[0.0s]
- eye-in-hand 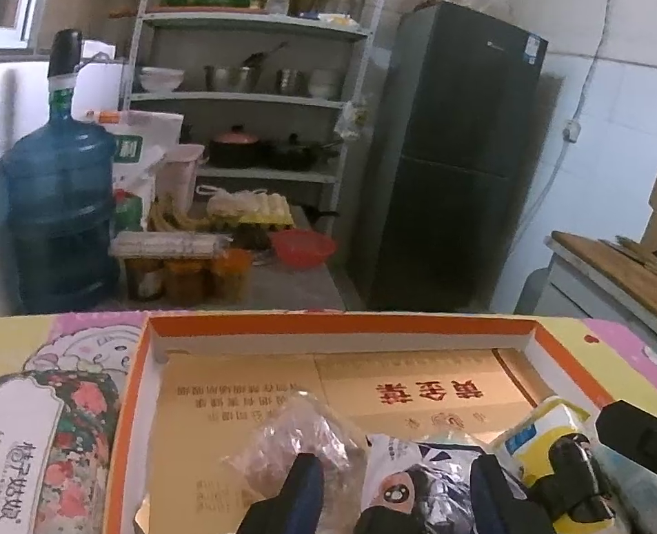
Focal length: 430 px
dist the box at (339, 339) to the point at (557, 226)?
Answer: 181 cm
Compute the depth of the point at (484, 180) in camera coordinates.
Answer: 187 cm
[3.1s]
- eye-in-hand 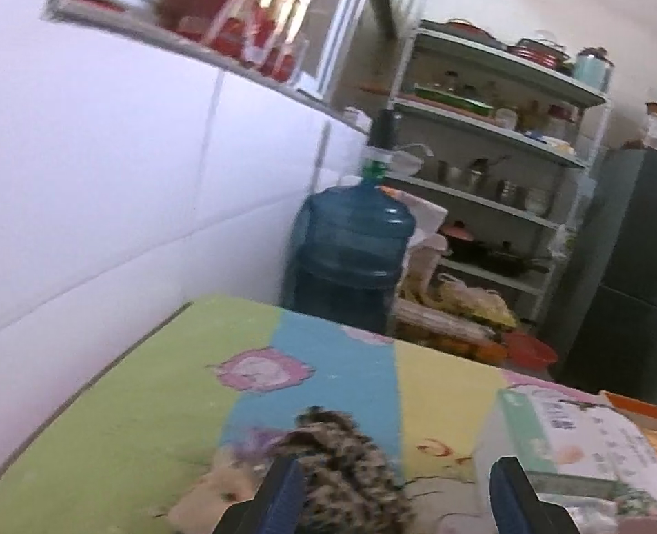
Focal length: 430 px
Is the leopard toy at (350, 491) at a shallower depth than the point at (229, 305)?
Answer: Yes
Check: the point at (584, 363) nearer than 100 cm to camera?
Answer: No
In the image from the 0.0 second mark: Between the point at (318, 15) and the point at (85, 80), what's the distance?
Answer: 105 cm
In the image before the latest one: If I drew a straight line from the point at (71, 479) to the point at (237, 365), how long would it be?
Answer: 15 cm
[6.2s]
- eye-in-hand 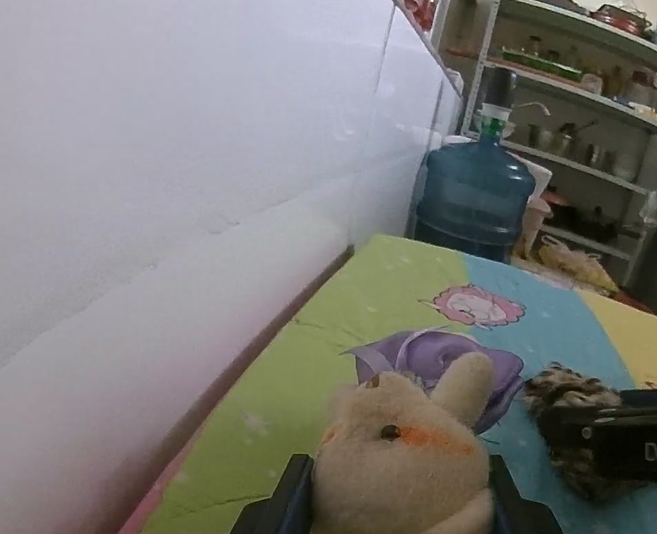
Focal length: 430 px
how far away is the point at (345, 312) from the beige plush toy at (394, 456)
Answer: 20 cm
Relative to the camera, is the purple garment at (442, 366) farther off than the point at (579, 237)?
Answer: No
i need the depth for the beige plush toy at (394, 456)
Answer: 9 cm
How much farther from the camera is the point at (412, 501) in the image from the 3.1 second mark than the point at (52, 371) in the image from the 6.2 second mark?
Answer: 13 cm
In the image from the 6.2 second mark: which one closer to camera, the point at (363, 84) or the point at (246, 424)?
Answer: The point at (246, 424)
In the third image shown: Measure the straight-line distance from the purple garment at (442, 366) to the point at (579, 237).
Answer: 200 cm
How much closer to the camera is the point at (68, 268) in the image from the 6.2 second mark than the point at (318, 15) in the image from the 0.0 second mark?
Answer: 160 cm
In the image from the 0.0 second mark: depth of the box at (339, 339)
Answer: 29 cm
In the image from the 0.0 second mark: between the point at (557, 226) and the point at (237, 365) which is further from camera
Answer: The point at (557, 226)
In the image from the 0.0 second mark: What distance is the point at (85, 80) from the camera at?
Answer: 113 cm
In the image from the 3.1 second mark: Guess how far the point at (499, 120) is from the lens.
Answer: 201 cm
